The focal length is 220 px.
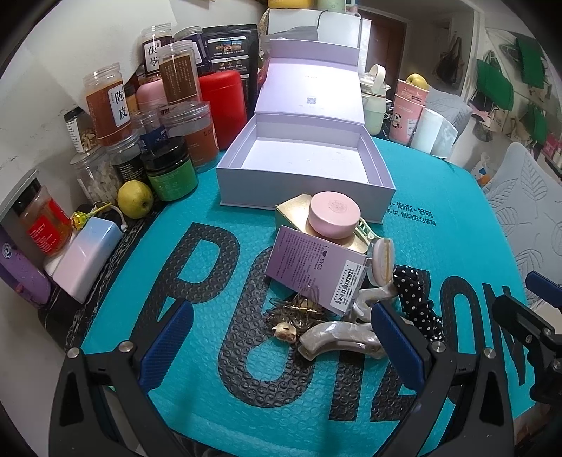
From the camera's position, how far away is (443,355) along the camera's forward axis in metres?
0.055

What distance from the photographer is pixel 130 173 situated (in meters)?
0.260

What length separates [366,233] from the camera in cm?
23.6

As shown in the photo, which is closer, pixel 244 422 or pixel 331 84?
pixel 244 422

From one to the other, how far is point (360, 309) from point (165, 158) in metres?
0.285

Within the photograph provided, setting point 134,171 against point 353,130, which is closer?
point 134,171

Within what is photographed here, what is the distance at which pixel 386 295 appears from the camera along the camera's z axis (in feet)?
0.555

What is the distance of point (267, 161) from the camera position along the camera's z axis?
0.356 metres

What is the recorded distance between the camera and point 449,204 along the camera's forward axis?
1.020 feet

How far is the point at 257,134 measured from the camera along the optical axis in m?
0.414

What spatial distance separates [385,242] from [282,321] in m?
0.125

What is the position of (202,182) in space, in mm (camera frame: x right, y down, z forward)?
(-122, -88, 321)

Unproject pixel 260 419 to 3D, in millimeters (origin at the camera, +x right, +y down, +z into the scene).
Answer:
(-15, 146, 127)

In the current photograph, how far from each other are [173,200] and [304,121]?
28.7cm

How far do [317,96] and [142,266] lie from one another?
0.444 meters

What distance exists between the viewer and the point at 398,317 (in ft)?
0.285

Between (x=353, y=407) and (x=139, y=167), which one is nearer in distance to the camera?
(x=353, y=407)
